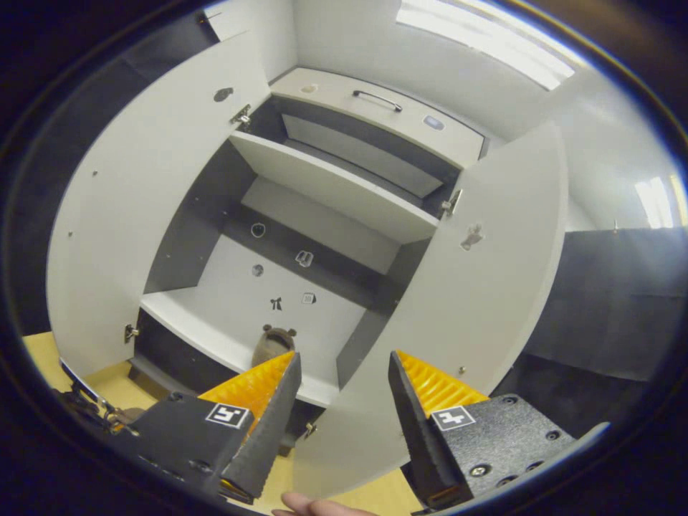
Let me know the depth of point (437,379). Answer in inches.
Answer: 3.9 in.
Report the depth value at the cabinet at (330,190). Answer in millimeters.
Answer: 495 mm.
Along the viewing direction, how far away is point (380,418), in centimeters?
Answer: 20.0 cm.
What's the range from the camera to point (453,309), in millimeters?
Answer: 215 mm.
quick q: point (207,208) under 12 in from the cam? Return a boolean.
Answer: False
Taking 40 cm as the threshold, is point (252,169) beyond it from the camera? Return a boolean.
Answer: True
